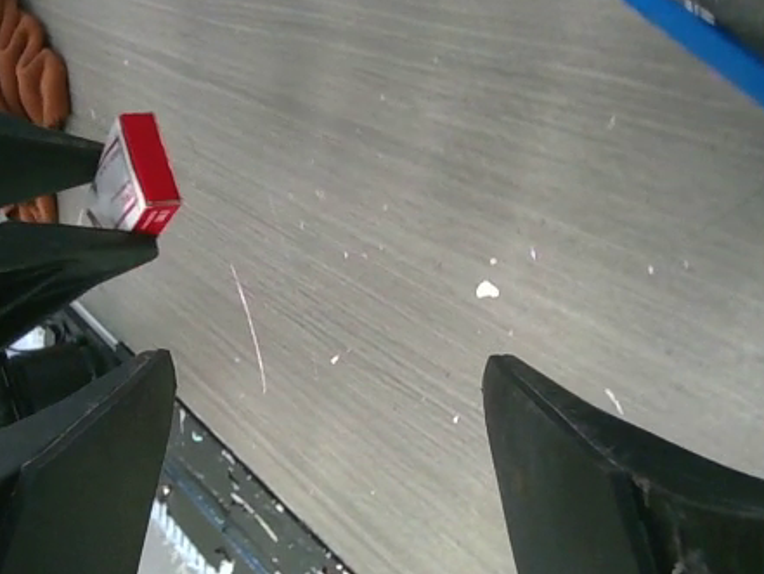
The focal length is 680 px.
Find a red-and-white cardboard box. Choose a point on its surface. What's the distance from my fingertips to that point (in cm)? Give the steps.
Where the fingertips would meet: at (327, 365), depth ≈ 14.9 cm
Red-and-white cardboard box: at (132, 196), depth ≈ 24.8 cm
Ahead = object depth - fingertip depth = 24.8 - 14.9 = 9.9 cm
Right of the fingertips ≈ -7.2 cm
Down from the fingertips ≈ -4.9 cm
Distance = sqrt(ahead^2 + right^2 + down^2) = sqrt(9.9^2 + (-7.2)^2 + (-4.9)^2) = 13.2 cm
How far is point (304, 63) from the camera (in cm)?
33.4
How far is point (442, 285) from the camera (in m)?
0.295
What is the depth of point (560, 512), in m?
0.100
